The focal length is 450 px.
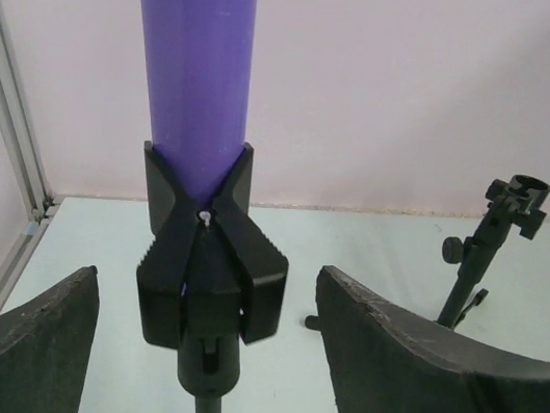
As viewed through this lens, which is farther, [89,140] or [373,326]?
[89,140]

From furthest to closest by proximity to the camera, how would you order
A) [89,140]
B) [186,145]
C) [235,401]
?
[89,140] → [235,401] → [186,145]

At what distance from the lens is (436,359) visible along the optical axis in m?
0.077

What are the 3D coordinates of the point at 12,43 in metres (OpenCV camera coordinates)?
(-0.318, -0.199, 0.509)

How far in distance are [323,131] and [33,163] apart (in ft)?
1.328

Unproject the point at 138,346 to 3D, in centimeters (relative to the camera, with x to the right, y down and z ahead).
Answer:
(-13.8, 14.2, 43.5)

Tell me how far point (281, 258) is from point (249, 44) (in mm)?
66

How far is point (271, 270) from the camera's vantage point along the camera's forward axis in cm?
11.2

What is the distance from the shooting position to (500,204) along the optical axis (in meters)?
0.358

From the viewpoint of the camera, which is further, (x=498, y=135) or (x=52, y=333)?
(x=498, y=135)

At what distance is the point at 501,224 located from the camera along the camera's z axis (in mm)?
357

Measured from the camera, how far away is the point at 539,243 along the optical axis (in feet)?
2.091

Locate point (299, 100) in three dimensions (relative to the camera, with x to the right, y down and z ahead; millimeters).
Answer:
(29, -133, 576)

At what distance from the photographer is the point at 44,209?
0.627 m

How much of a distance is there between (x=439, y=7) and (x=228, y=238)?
1.641 ft

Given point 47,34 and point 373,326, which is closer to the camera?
point 373,326

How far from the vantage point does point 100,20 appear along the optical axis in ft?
1.650

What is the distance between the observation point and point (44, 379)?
3.64 inches

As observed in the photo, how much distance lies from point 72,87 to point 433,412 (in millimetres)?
581

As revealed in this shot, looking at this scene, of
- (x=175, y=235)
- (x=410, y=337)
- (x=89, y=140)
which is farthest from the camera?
(x=89, y=140)

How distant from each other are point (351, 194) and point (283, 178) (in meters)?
0.103

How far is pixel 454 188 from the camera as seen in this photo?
0.670 metres

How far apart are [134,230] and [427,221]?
0.403m
